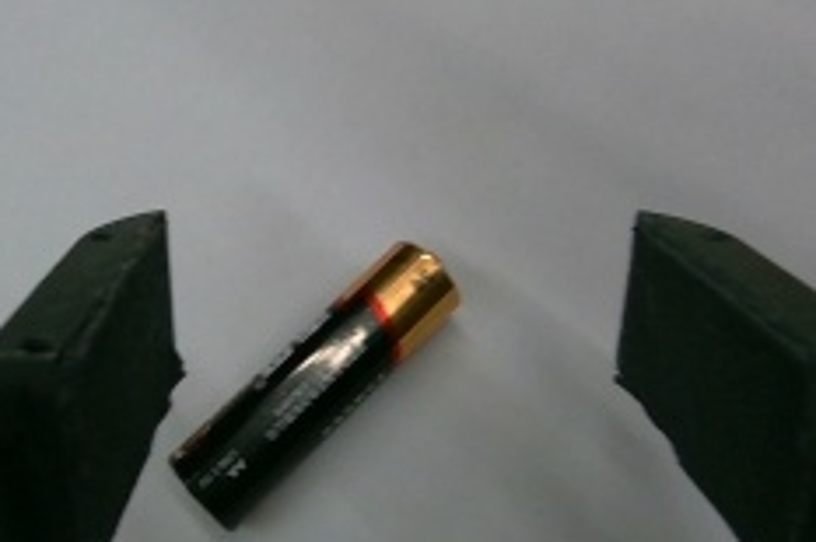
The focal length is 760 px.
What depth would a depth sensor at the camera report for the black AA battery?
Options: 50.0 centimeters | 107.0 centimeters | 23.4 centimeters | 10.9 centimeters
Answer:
10.9 centimeters
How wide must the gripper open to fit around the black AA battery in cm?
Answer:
1.2 centimeters
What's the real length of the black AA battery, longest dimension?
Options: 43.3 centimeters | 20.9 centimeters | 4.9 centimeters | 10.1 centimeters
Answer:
4.9 centimeters
